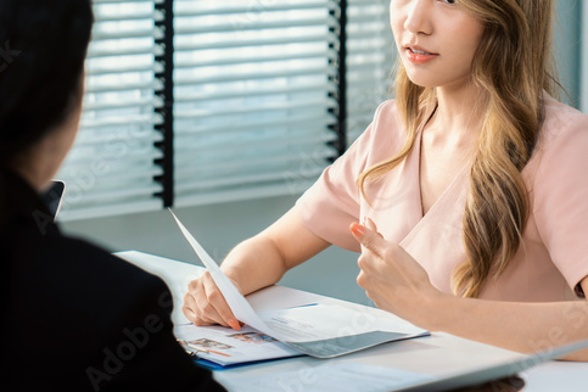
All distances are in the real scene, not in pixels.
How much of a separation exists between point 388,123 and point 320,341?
64cm

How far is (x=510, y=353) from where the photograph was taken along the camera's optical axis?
1.56 metres

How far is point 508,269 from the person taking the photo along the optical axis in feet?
6.04

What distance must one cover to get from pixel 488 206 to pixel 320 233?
380 mm

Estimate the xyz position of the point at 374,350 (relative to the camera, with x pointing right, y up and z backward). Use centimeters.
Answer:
(10, -19, -151)

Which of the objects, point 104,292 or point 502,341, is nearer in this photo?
point 104,292

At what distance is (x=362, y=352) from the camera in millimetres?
1502

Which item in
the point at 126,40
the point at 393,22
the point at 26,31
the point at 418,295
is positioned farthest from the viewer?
the point at 126,40

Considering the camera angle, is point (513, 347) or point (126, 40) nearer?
point (513, 347)

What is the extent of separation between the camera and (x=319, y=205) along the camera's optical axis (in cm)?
208

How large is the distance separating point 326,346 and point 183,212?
6.57ft

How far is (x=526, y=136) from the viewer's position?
1.80m

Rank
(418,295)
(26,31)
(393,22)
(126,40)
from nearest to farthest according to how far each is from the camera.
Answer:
(26,31) → (418,295) → (393,22) → (126,40)

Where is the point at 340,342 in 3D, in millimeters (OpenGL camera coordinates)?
(56, -180, -1532)

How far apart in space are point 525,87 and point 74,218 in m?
1.68

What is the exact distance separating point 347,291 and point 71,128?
292cm

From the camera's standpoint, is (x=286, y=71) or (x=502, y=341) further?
(x=286, y=71)

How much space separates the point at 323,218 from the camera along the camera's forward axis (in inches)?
81.9

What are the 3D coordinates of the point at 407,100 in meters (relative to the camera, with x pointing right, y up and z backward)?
(0.19, 0.16, -2.05)

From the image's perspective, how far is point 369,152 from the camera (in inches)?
81.6

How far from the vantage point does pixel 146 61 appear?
3312 mm

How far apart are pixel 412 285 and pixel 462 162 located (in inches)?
13.5

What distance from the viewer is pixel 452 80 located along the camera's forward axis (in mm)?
1905
